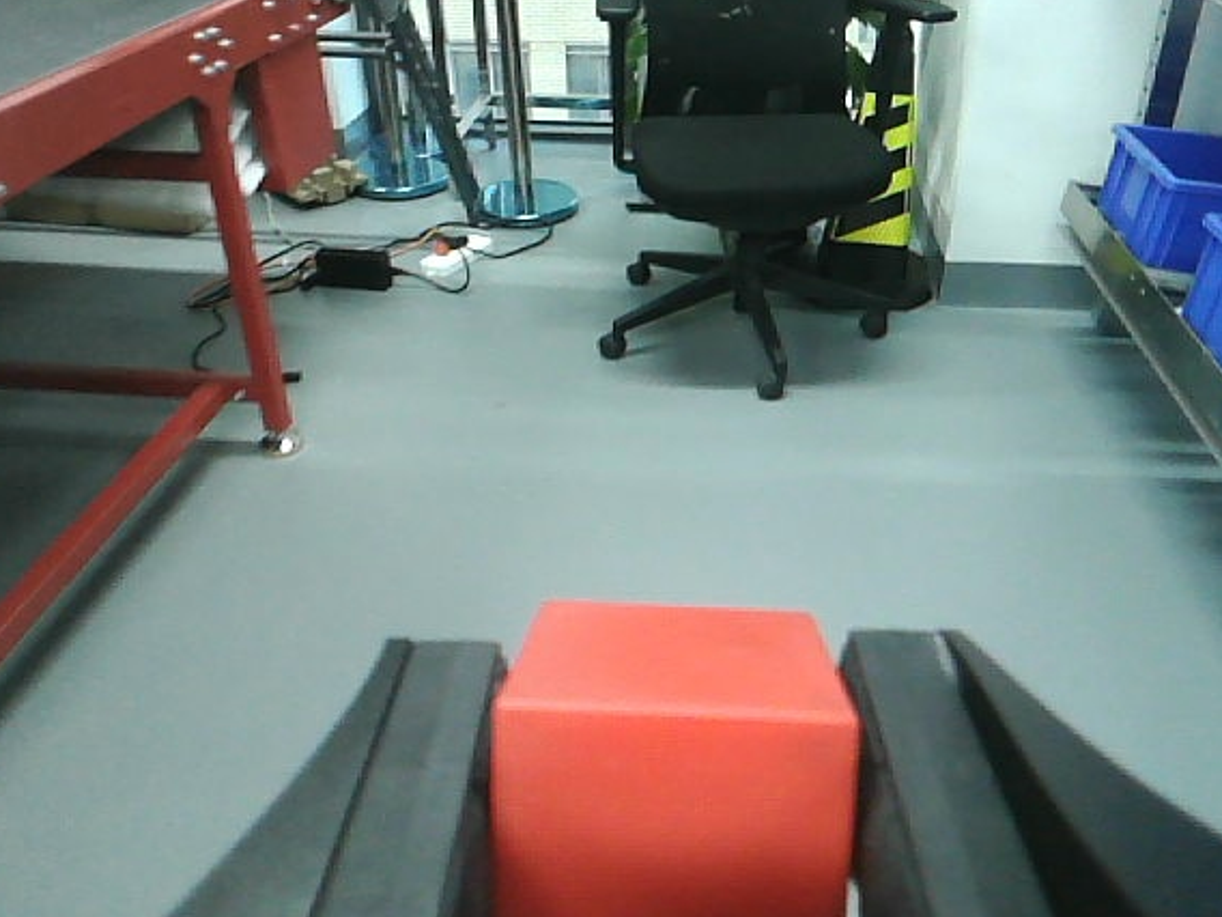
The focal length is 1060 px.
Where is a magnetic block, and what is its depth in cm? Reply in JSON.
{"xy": [676, 741], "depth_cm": 9.1}
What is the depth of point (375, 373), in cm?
222.1
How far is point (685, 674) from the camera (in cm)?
9.8
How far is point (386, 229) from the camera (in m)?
2.876
